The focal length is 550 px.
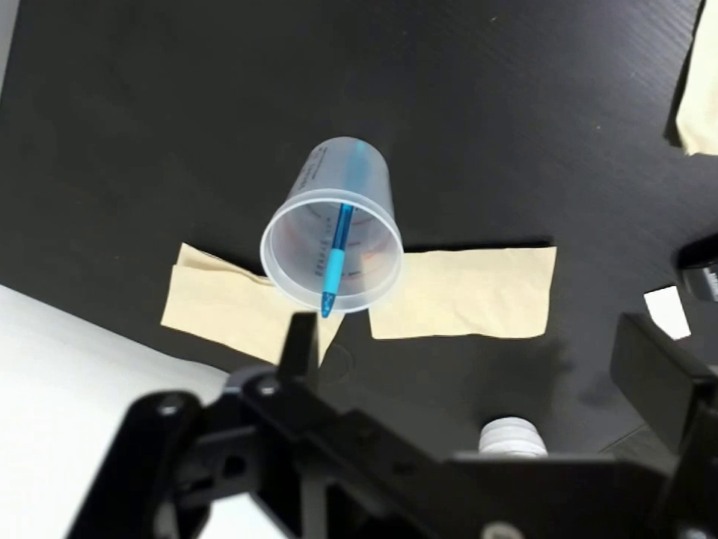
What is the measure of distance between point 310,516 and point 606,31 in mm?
383

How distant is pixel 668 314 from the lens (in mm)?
525

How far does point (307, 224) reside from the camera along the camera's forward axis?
1.324ft

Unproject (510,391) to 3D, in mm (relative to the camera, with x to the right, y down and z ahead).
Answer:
(168, 136, 608)

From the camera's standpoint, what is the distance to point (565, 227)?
470 millimetres

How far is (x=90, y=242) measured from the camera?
0.500 meters

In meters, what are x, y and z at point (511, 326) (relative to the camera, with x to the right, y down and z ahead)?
(0.152, 0.056, 0.545)

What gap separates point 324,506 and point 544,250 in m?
0.425

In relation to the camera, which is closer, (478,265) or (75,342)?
(478,265)

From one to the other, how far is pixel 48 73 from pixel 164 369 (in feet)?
1.126

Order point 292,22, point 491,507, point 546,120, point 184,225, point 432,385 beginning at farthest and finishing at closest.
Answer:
point 432,385, point 184,225, point 546,120, point 292,22, point 491,507

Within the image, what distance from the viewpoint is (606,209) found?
45.6cm

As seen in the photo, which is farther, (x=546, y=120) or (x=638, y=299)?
(x=638, y=299)

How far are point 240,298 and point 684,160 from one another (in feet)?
1.303

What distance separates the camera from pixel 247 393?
4.44 inches

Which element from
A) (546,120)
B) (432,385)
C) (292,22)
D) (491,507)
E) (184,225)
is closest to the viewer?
(491,507)

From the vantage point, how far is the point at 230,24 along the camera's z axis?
0.379 m

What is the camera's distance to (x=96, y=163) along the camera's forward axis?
0.451m

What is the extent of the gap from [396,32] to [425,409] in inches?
16.47

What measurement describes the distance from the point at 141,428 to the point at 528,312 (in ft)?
1.567

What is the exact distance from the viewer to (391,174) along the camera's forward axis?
44.6 cm

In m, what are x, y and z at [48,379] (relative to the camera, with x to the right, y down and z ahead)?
(-0.365, 0.130, 0.647)

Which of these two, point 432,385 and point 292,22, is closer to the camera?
point 292,22
